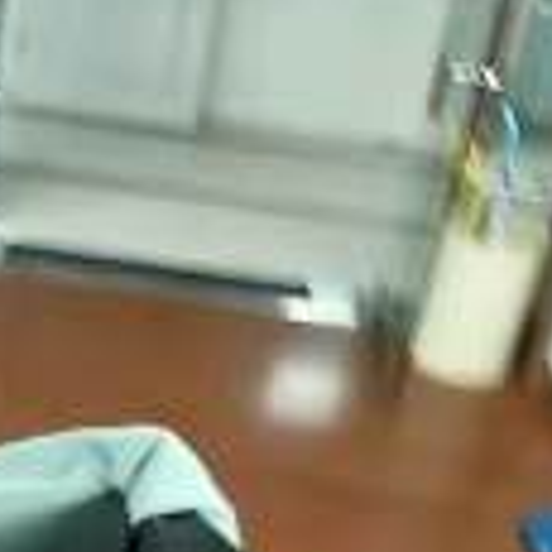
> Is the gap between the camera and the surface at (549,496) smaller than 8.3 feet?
yes
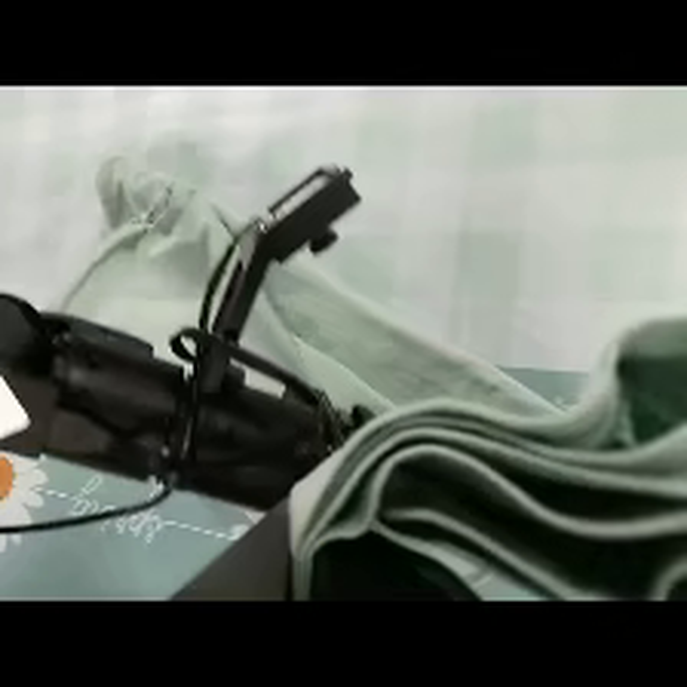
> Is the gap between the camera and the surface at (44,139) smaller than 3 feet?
yes
